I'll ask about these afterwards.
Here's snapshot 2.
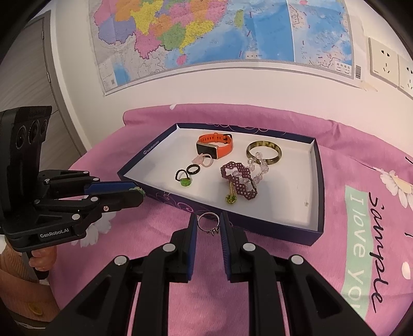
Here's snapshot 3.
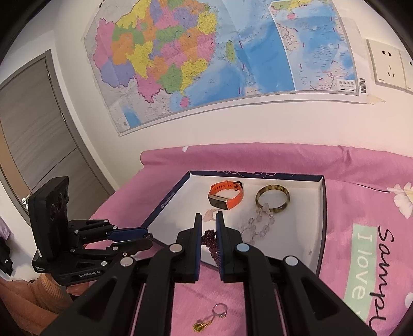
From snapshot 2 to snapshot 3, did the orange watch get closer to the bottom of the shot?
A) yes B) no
A) yes
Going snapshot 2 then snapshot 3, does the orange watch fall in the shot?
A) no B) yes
B) yes
